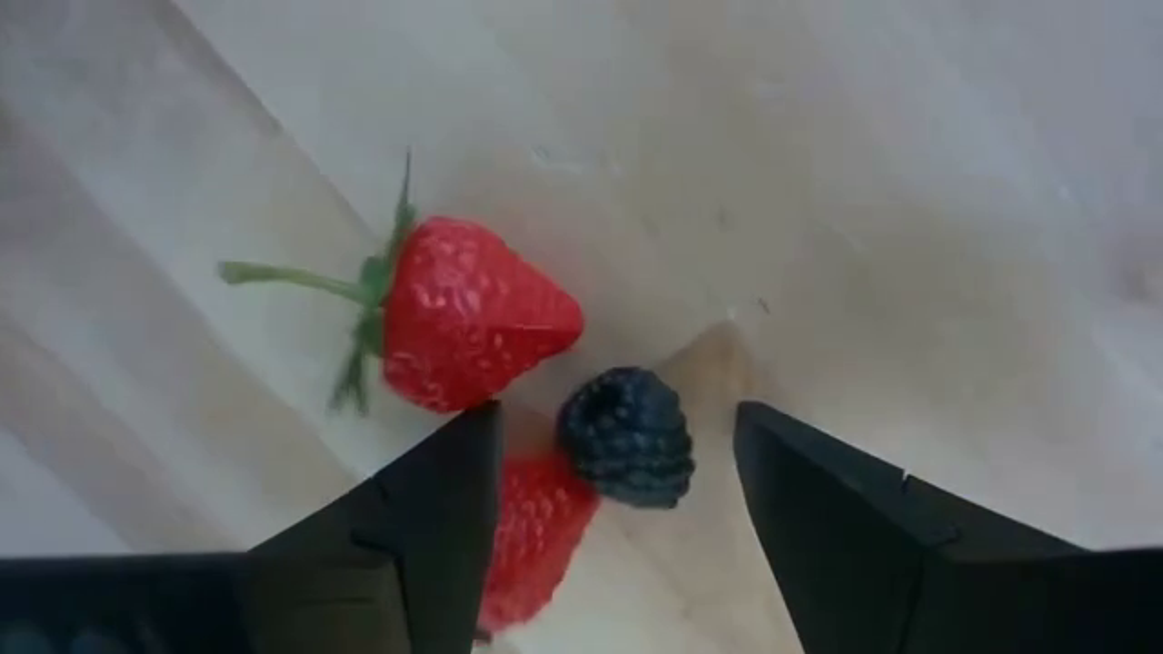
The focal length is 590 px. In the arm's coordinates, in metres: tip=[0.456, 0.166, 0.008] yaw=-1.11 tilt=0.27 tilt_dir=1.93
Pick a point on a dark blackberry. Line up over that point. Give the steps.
Dark blackberry: pixel (626, 436)
Where the gripper would land: (636, 429)
Gap right in the image ≈ -0.001 m
Gap up in the image ≈ 0.000 m
Image right, in the arm's axes = (cos(yaw), sin(yaw)) = (cos(-1.11), sin(-1.11)) = (0.445, -0.896)
Image up, in the arm's axes = (-sin(yaw), cos(yaw)) = (0.896, 0.445)
Move = gap right × image right + gap up × image up = -0.001 × (0.445, -0.896) + 0.000 × (0.896, 0.445) = (0.000, 0.001) m
New position = tip + move = (0.456, 0.166) + (0.000, 0.001) = (0.456, 0.167) m
Distance to move = √(0.000² + 0.001²) = 0.001 m
Lined up before the move (within 0.02 m)? 0.001 < 0.02, so yes
